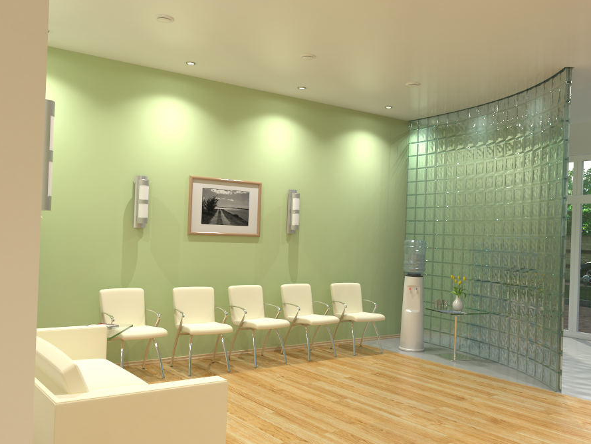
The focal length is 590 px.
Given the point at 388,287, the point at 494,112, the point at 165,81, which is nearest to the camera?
the point at 165,81

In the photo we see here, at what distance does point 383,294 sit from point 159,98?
434 centimetres

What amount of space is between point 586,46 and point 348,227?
3.98m

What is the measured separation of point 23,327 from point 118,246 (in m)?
4.46

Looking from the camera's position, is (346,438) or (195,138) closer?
(346,438)

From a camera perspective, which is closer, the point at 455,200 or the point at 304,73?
the point at 304,73

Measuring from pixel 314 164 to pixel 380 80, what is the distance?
1.65 m

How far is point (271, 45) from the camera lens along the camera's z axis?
5.77 m

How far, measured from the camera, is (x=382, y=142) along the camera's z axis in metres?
8.82

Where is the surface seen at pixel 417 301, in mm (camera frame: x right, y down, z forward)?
(1664, 1085, 7959)

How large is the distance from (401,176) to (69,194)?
4.93 metres

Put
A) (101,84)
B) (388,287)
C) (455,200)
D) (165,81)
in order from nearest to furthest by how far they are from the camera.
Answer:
(101,84)
(165,81)
(455,200)
(388,287)

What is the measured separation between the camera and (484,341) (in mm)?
7609

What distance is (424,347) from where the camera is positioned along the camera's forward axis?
27.2 feet

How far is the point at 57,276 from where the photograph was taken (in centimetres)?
614

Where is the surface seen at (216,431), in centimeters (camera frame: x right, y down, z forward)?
(-41, 110, 309)

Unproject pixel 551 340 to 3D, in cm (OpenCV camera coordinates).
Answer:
(271, 125, 615)

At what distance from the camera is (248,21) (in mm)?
5142

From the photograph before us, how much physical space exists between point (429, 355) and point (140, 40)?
514 cm

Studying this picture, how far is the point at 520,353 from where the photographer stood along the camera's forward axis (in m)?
6.89

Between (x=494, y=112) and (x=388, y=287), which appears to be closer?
(x=494, y=112)

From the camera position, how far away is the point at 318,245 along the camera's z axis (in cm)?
812

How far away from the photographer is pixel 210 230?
23.5 feet
